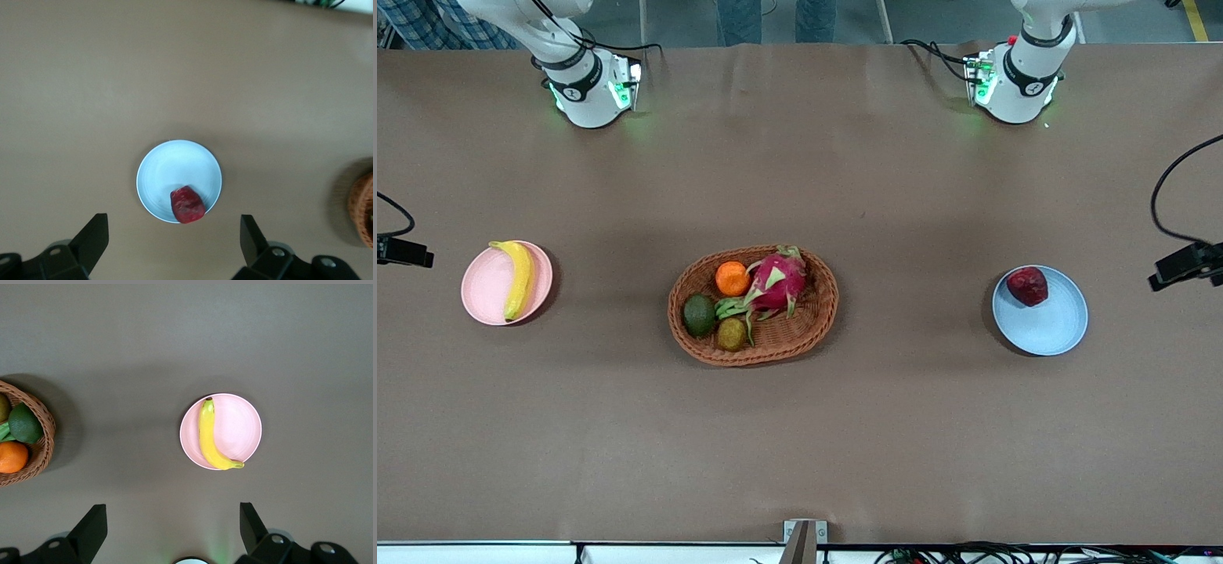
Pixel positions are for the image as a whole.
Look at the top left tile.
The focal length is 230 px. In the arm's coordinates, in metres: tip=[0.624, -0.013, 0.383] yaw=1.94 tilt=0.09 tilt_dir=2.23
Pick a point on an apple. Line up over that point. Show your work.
Apple: pixel (186, 204)
Where the gripper would land: (170, 159)
Gap right in the image ~ 0.033 m
Gap up in the image ~ -0.093 m
Image right, in the arm's axes = (cos(yaw), sin(yaw)) = (cos(1.94), sin(1.94)) = (-0.361, 0.933)
Image up, in the arm's axes = (-sin(yaw), cos(yaw)) = (-0.933, -0.361)
Move = gap right * image right + gap up * image up = 0.033 * (-0.361, 0.933) + (-0.093) * (-0.933, -0.361) = (0.075, 0.064) m
Target = tip + move = (0.624, -0.013) + (0.075, 0.064) = (0.699, 0.051) m
Distance to move = sqrt(0.075**2 + 0.064**2) = 0.099 m
Lined up before moving (within 0.02 m)? 0.099 >= 0.02, so no
